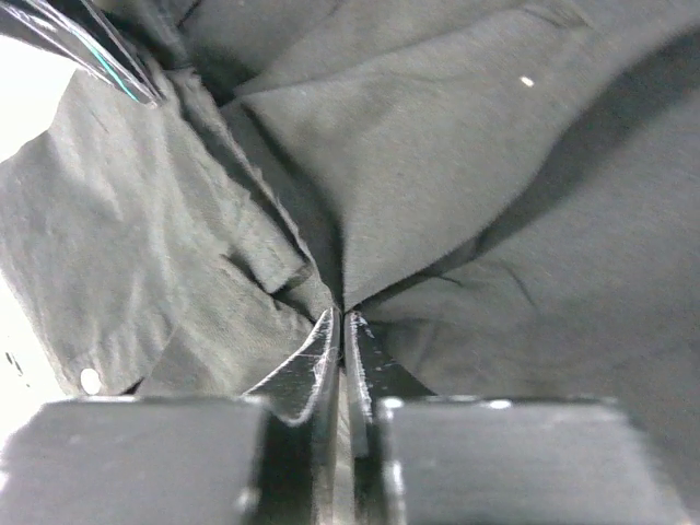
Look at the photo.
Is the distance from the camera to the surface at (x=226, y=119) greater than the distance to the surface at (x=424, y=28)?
yes
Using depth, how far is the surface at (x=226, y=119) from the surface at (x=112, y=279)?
about 9.9 centimeters
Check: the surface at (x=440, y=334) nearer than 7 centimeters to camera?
no
